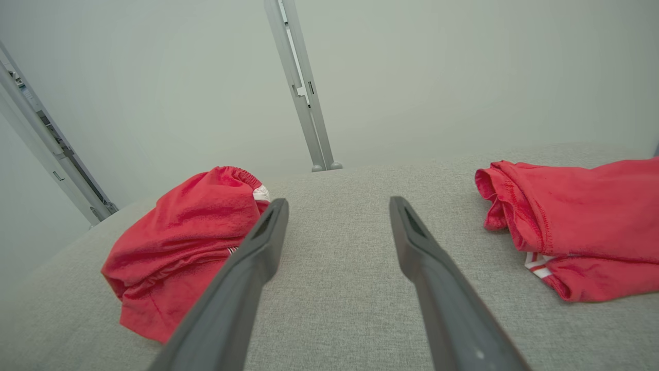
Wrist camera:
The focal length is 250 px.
Input: If I'm looking through this camera, how far away is point (x=564, y=196)?
Output: The depth is 9.3 in.
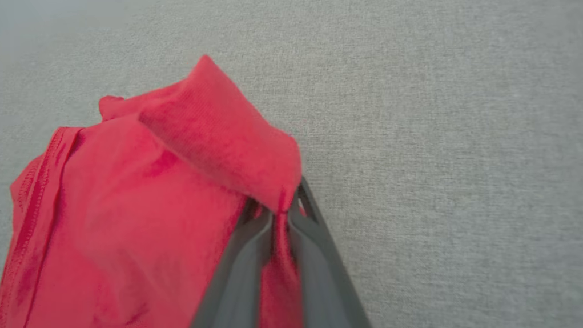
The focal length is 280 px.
Input: If I'm looking through this camera, how far away is point (x=506, y=42)?
Output: The depth is 8.1 in.
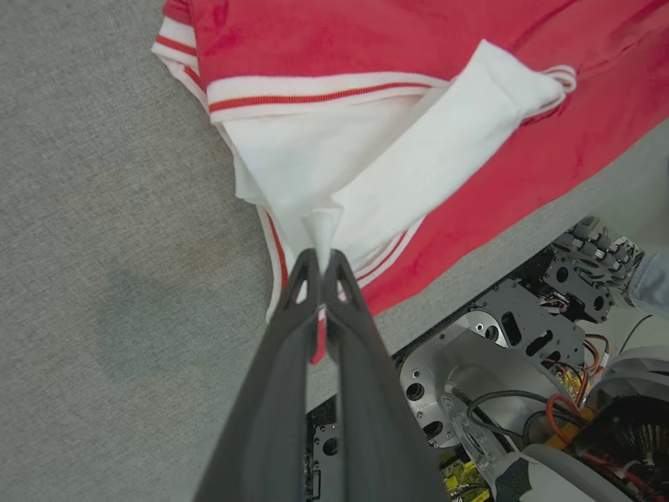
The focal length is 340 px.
Input: If I'm looking through this camera, how far away is point (x=378, y=63)?
Output: The depth is 6.9 in.
